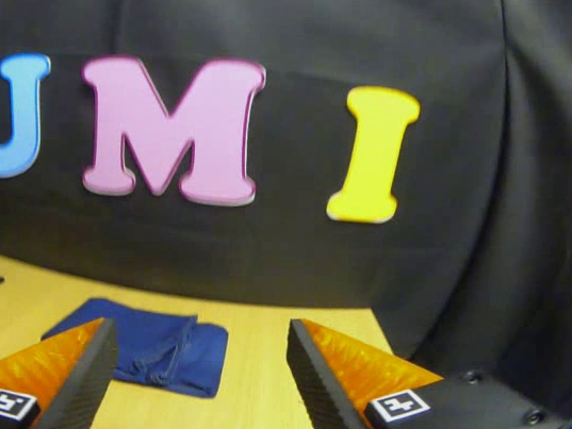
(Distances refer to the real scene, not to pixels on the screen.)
How far is the spot at (14, 260) to the spot at (207, 14)?
about 36.1 in
Compute the depth of the spot at (349, 36) in camera coordinates.
about 24.0 in
Between the spot at (14, 260) and the spot at (207, 14), which is at greater depth?
the spot at (14, 260)
